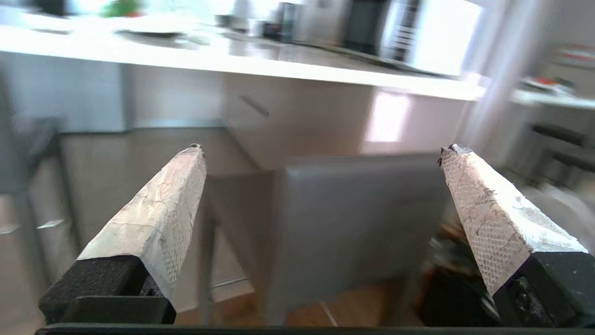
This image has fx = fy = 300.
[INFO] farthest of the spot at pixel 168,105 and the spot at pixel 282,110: The spot at pixel 168,105
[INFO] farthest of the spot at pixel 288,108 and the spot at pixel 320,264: The spot at pixel 288,108
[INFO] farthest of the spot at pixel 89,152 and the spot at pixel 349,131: The spot at pixel 89,152
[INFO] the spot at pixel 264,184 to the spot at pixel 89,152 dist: 5.4 ft
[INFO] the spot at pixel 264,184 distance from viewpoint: 2.5 ft
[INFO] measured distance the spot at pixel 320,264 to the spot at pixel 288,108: 3.8 ft
